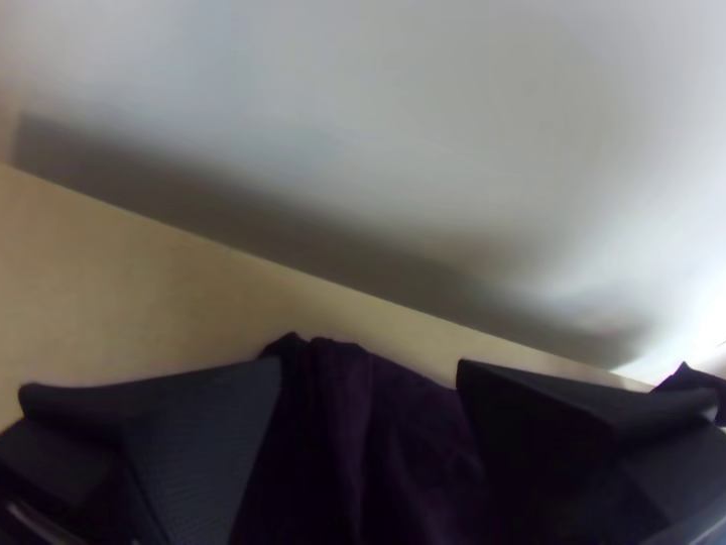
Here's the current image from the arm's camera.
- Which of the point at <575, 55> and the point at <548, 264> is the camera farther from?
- The more distant is the point at <548, 264>.
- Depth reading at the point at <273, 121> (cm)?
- Maybe 22.9 cm.
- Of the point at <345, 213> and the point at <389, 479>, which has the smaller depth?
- That would be the point at <389, 479>.
